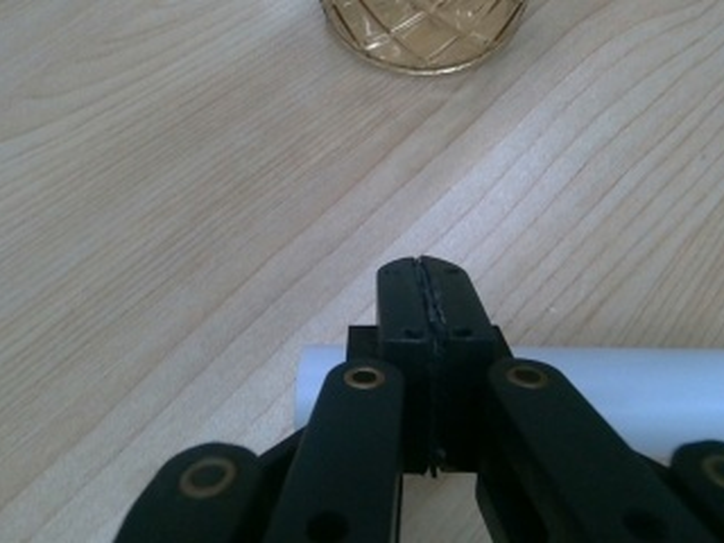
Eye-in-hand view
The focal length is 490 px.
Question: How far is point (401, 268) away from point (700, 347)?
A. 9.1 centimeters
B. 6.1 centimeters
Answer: A. 9.1 centimeters

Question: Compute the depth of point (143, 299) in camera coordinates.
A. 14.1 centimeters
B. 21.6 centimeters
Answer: A. 14.1 centimeters

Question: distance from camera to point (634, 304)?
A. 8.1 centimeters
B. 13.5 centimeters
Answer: B. 13.5 centimeters

